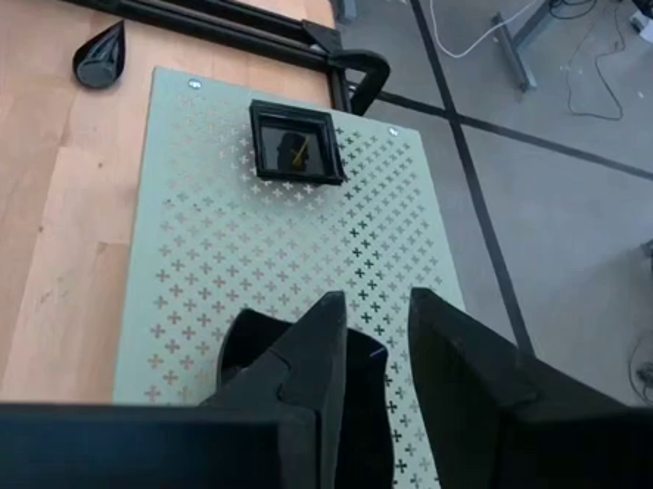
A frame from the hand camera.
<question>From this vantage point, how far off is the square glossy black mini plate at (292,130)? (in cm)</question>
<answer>35.1</answer>
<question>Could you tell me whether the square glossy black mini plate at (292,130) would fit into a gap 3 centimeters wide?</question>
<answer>no</answer>
